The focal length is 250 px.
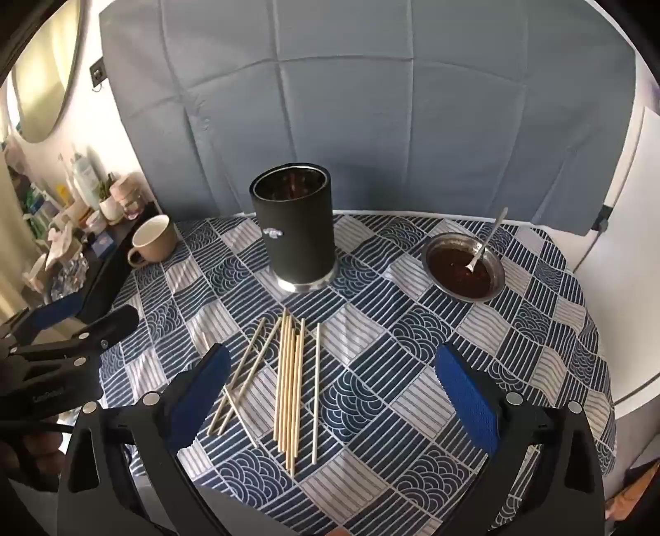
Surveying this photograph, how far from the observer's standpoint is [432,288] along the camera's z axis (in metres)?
0.385

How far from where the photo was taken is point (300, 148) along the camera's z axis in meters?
0.409

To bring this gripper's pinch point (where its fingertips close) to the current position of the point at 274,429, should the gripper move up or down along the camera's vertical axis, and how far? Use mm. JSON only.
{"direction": "down", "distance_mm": 150}

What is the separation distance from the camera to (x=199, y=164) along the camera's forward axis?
43.7cm

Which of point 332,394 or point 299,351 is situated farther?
point 299,351

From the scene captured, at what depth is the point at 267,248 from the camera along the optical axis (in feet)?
1.195

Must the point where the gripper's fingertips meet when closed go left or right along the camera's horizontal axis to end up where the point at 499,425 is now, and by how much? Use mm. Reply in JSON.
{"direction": "right", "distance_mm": 50}

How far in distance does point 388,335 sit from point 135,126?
0.638 m

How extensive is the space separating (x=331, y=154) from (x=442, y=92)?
0.225m

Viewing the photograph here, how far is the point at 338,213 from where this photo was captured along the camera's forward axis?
518 millimetres

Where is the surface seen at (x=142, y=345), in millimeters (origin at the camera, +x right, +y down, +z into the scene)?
(-322, 122, 337)

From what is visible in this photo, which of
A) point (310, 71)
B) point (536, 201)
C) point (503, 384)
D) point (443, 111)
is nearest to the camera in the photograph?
point (503, 384)

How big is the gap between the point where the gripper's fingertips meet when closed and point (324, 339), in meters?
0.219

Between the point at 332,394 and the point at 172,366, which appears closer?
the point at 332,394

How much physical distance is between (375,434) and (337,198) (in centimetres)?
41.7

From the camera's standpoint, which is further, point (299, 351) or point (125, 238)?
point (125, 238)

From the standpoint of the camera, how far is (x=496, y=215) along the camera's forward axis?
468mm

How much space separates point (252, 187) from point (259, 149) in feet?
0.504

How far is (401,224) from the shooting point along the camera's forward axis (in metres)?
0.480

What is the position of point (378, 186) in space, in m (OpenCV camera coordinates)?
(0.093, -0.167, 0.460)

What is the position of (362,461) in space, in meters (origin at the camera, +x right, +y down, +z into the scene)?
(0.038, 0.215, 0.232)

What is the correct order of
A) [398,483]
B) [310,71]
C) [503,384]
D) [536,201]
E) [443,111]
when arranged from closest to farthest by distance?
[398,483] → [503,384] → [310,71] → [443,111] → [536,201]

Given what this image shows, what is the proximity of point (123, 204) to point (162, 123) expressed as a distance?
0.228 meters

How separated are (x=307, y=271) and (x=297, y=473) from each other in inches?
10.92

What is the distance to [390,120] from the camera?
0.352m

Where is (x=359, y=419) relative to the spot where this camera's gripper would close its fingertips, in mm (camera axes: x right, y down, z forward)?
(34, 137, 137)

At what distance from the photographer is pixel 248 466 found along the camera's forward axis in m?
0.229
